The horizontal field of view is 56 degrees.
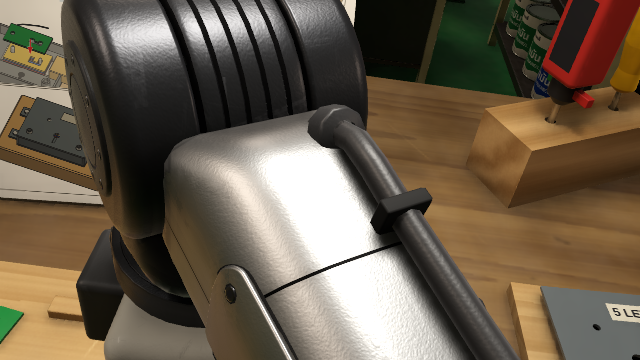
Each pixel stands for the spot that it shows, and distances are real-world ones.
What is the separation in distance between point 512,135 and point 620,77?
0.430 feet

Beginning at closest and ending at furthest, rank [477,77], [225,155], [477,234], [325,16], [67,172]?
1. [225,155]
2. [325,16]
3. [67,172]
4. [477,234]
5. [477,77]

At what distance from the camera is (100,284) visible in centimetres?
22.3

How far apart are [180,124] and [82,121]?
0.124 feet

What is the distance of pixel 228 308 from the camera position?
12.6cm

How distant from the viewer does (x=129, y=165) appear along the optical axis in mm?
141

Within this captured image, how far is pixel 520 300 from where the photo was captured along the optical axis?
47.0cm

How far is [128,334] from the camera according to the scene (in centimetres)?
19.6

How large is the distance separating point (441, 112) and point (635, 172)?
8.51 inches

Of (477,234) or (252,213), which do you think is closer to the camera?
(252,213)

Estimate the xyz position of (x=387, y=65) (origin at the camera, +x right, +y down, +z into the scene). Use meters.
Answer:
(0.293, -0.496, 2.586)

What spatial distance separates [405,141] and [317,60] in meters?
0.491

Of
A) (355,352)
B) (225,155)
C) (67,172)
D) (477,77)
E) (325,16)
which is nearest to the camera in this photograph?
(355,352)

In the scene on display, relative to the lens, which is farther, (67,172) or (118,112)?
(67,172)

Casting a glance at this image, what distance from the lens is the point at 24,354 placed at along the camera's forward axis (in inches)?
15.25

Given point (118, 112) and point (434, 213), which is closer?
point (118, 112)

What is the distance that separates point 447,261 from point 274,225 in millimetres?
36

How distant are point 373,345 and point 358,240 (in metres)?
0.022

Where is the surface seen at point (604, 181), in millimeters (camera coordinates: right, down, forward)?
(297, 2, 622)

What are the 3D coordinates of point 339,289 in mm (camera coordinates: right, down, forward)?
(4, 21, 116)

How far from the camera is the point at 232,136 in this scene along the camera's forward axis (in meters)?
0.139

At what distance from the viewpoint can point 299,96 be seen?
15.8 cm

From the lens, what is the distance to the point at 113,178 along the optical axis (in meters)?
0.153
